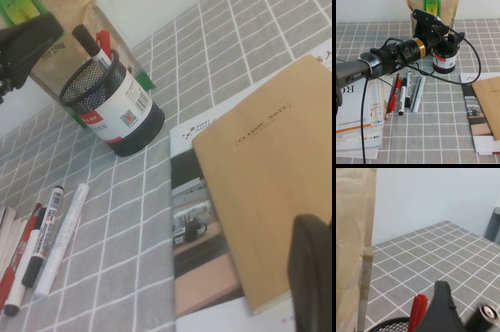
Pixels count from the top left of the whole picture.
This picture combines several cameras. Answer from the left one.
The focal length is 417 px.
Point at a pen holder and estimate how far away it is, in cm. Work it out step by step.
Pixel: (112, 104)
Endpoints: (79, 68), (151, 140)
Span in pixels = sqrt((151 - 79)^2 + (140 - 68)^2) = 102 px
Physical span: about 12.0 cm
Depth = focal length * physical span / span in pixels = 417 * 12.0 / 102 = 49.1 cm
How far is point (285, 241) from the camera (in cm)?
28.9
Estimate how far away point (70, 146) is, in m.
0.66
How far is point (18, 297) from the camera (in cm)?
45.6
